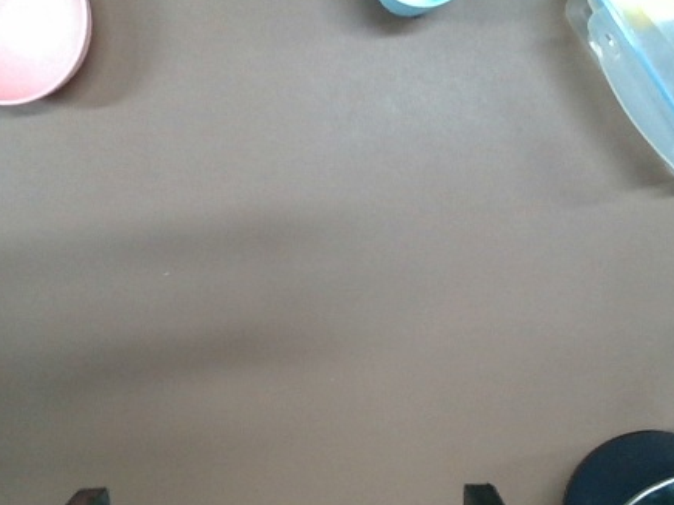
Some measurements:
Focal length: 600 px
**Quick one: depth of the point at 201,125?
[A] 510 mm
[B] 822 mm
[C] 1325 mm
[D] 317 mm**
A

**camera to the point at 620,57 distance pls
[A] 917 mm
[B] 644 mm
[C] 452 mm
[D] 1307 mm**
C

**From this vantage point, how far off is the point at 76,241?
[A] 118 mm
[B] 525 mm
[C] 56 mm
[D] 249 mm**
B

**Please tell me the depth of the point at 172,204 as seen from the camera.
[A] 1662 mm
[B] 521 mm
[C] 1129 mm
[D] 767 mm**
B

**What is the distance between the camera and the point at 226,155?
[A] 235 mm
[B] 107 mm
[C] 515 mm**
C

